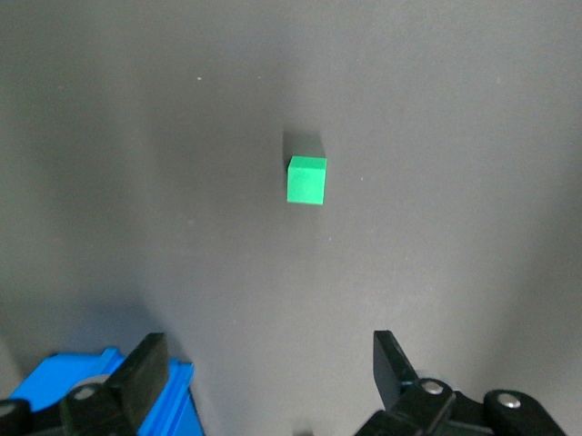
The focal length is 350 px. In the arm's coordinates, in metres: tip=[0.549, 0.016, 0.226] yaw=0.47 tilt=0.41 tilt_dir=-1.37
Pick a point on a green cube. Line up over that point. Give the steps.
Green cube: pixel (306, 181)
Spot straight below the gripper: (306, 188)
Gap right in the picture ≈ 0.000 m
Gap up in the picture ≈ 0.008 m
Picture right, in the arm's axes = (cos(yaw), sin(yaw)) = (cos(0.47), sin(0.47)) = (0.892, 0.453)
Picture up, in the arm's axes = (-sin(yaw), cos(yaw)) = (-0.453, 0.892)
Move = gap right × picture right + gap up × picture up = 0.000 × (0.892, 0.453) + 0.008 × (-0.453, 0.892) = (-0.004, 0.007) m
New position = tip + move = (0.549, 0.016) + (-0.004, 0.007) = (0.545, 0.023) m
Distance to move = √((-0.004)² + 0.007²) = 0.008 m
Lined up before moving (within 0.02 m)? 0.008 < 0.02, so yes
